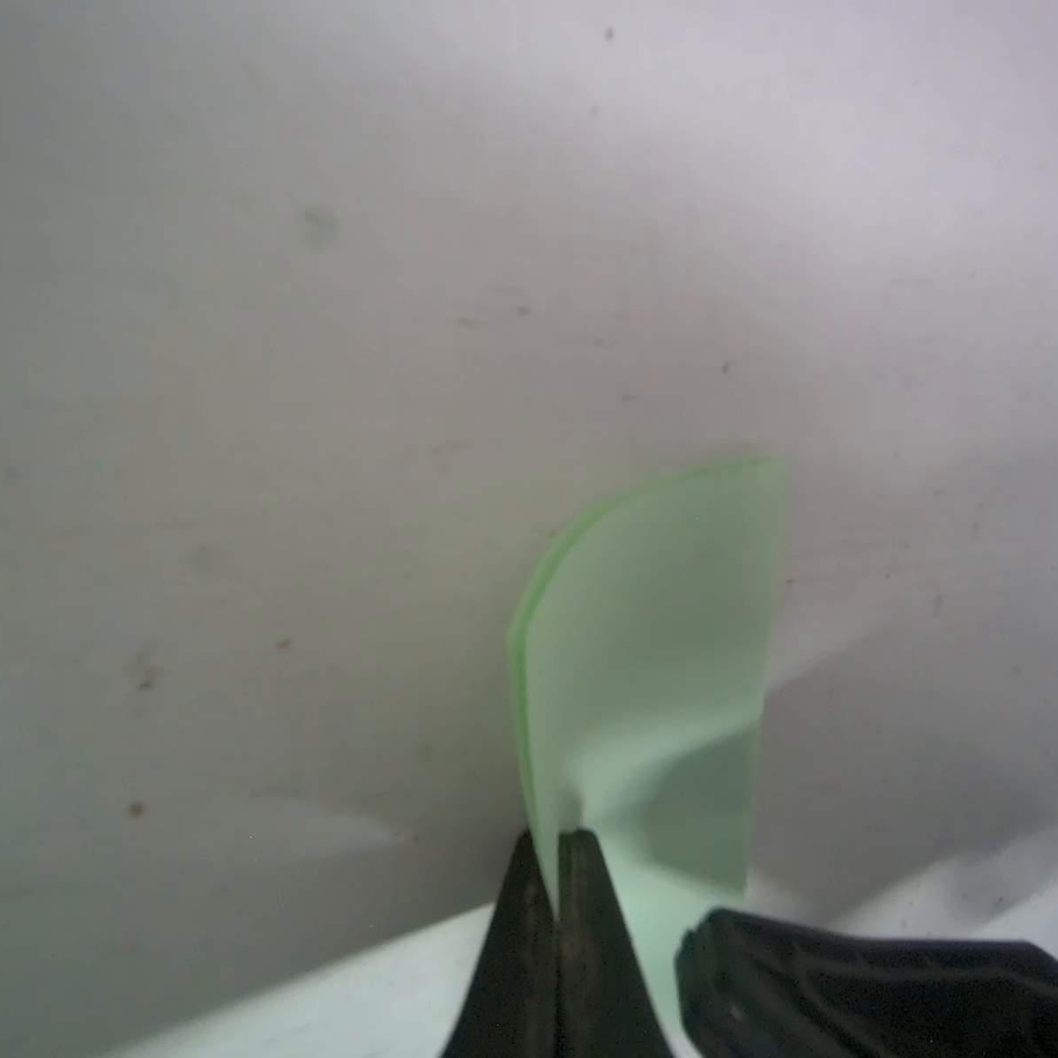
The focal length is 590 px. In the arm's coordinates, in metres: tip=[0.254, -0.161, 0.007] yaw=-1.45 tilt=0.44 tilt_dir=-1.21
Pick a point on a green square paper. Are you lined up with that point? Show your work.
Green square paper: pixel (651, 640)
Where the gripper would land: (556, 839)
Error right in the picture ≈ 0.015 m
Error up in the picture ≈ 0.033 m
Picture right, in the arm's axes = (cos(yaw), sin(yaw)) = (cos(-1.45), sin(-1.45)) = (0.121, -0.993)
Picture up, in the arm's axes = (-sin(yaw), cos(yaw)) = (0.993, 0.121)
Move = error right × picture right + error up × picture up = 0.015 × (0.121, -0.993) + 0.033 × (0.993, 0.121) = (0.035, -0.011) m
Goal = tip + move = (0.254, -0.161) + (0.035, -0.011) = (0.289, -0.172) m
Distance to move = √(0.035² + (-0.011)²) = 0.037 m
Lined up (within 0.02 m)? 0.037 ≥ 0.02, so no
